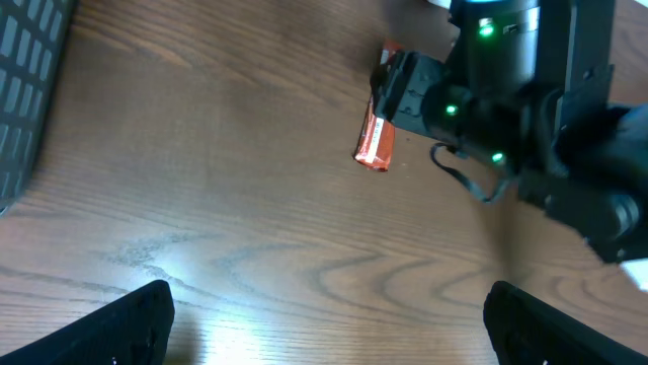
fingertips → the orange packet: 36.0 centimetres
